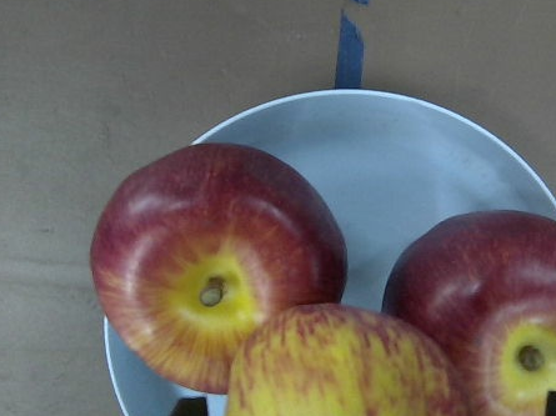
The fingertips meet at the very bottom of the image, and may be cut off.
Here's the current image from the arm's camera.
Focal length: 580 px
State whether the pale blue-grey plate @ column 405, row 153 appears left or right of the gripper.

Right.

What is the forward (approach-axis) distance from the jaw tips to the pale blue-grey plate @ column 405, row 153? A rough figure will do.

7 cm.

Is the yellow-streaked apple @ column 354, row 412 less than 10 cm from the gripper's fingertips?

Yes.

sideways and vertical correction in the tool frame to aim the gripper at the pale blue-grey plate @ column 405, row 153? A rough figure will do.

Right by 2 cm, up by 7 cm.

